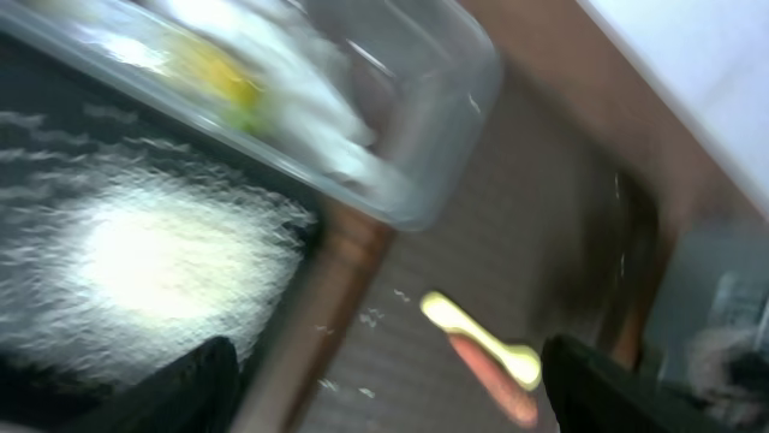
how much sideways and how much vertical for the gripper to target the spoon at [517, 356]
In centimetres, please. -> Right by 12.3 cm / down by 20.7 cm.
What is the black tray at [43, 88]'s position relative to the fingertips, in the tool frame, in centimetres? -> Left by 19.6 cm / up by 4.1 cm / forward by 15.9 cm.
